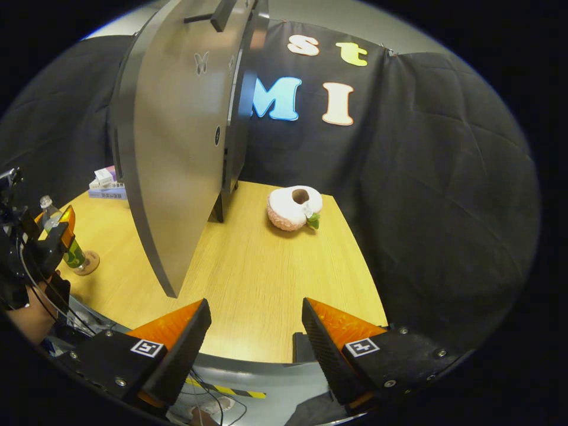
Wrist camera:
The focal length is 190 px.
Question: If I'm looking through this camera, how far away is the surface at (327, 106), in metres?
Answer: It's 0.773 metres away.

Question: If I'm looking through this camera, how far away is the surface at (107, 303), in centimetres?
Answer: Around 20.0 centimetres.

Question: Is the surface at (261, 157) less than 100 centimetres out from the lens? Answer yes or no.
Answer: Yes

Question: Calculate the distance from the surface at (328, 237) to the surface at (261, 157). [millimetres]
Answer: Just about 527 millimetres.

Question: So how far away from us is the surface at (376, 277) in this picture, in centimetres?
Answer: Roughly 71.9 centimetres from the viewpoint.

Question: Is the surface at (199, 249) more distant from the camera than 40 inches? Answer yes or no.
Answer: No

